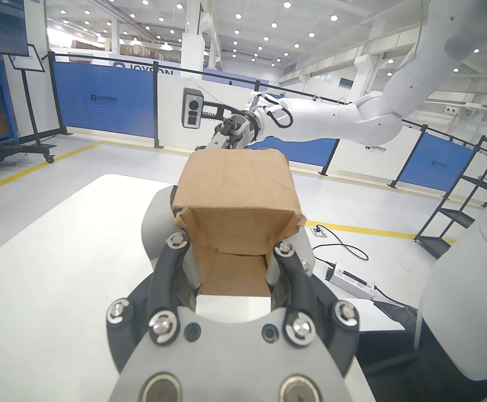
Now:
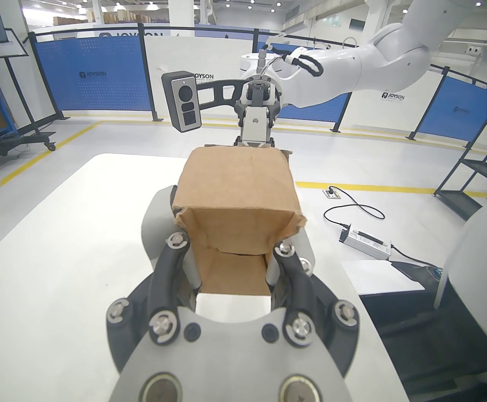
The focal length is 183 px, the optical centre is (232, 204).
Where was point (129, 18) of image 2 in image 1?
[144, 53]
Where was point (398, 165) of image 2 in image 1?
[380, 209]
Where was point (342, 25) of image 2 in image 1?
[333, 83]
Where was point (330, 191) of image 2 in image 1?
[317, 229]
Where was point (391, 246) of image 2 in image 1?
[374, 287]
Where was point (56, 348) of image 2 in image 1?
[53, 355]
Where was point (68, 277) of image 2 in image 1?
[69, 287]
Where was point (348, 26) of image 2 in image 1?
[338, 84]
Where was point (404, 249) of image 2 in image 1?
[387, 291]
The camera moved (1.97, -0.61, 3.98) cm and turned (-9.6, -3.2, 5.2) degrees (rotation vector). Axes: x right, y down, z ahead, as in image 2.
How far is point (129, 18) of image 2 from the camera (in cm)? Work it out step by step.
Match in image 1: (144, 53)
Lens distortion: too large to triangulate
Depth: about 302.9 cm
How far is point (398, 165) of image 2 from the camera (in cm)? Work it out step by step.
Match in image 1: (380, 209)
Lens distortion: too large to triangulate
Depth: about 206.8 cm
